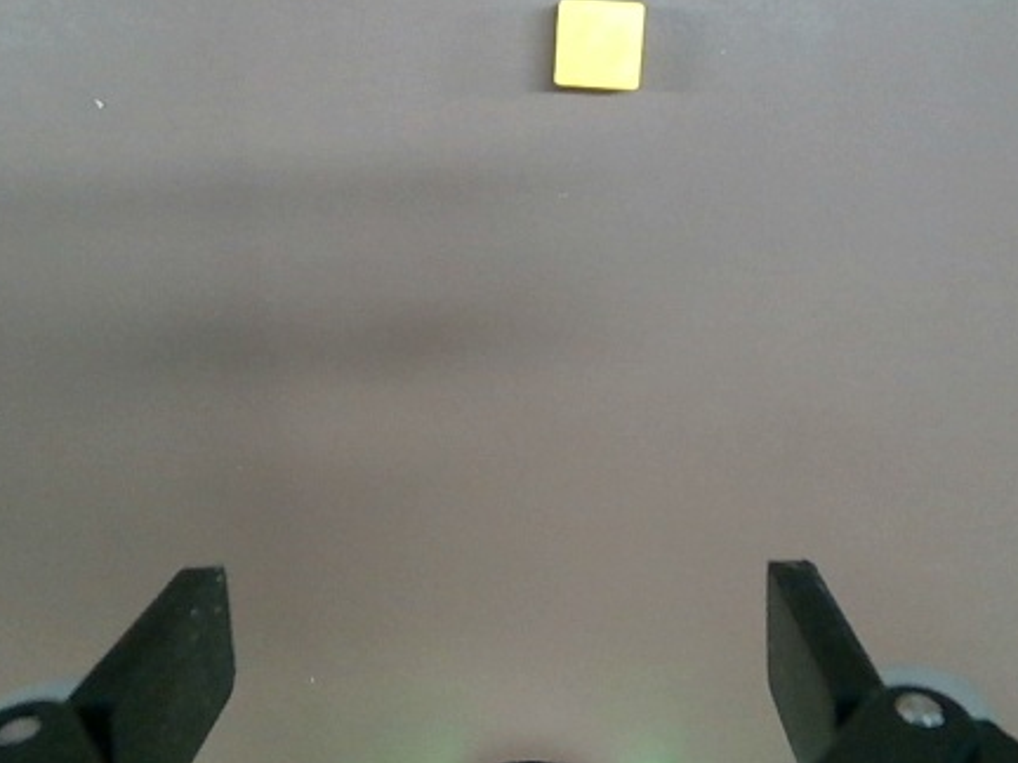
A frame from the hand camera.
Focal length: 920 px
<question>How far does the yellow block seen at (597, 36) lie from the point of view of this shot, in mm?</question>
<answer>523 mm or so.</answer>
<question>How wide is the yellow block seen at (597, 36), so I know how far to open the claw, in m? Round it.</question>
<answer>0.05 m</answer>
